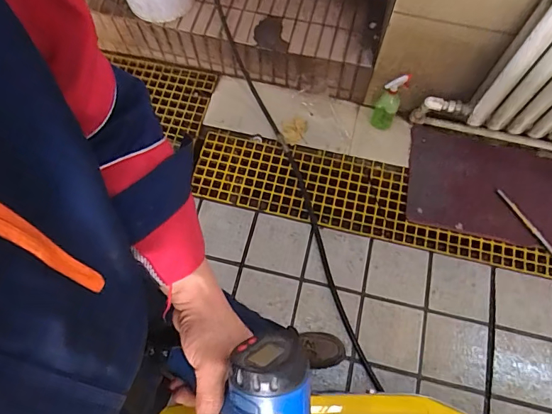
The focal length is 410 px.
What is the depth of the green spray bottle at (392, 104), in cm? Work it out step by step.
Endpoints: (402, 74), (380, 129)
Actual span ≈ 21.8 cm
Span in the image = √((402 - 380)² + (129 - 74)²) = 59 px
Depth = focal length × actual span / span in the image = 410 × 21.8 / 59 = 151.5 cm
